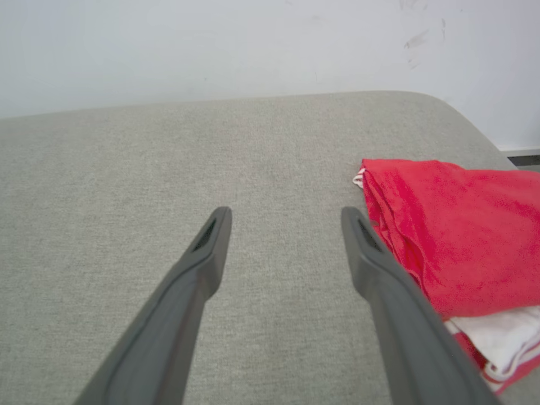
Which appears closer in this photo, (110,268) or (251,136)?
(110,268)

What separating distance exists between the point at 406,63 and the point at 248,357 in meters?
0.65

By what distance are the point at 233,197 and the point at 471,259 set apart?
0.20 meters

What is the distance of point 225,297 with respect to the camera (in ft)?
0.66

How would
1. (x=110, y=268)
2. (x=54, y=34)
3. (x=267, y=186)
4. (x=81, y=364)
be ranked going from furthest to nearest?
(x=54, y=34) > (x=267, y=186) > (x=110, y=268) > (x=81, y=364)

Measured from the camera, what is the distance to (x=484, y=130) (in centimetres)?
70.4

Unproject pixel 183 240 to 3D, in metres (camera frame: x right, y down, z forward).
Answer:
(-0.072, 0.031, 0.233)

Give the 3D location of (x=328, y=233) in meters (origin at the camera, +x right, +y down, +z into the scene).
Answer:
(0.050, 0.026, 0.234)

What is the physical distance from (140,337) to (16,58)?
75.8 centimetres

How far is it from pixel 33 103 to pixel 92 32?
0.24 metres

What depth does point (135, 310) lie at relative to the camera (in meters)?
0.20

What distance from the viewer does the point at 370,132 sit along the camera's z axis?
1.104 feet

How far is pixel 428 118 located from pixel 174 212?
0.35 metres

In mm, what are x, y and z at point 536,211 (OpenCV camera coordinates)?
(202, 7, 194)

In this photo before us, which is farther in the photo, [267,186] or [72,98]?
[72,98]

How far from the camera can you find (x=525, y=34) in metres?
0.53

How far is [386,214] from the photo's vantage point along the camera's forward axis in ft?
0.71

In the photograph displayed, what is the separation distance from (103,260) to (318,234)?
0.18 meters

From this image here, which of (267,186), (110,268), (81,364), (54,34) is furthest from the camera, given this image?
(54,34)

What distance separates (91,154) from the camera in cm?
32.8

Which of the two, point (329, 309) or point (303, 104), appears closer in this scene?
point (329, 309)

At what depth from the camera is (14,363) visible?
0.18 meters

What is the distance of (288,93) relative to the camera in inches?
24.27
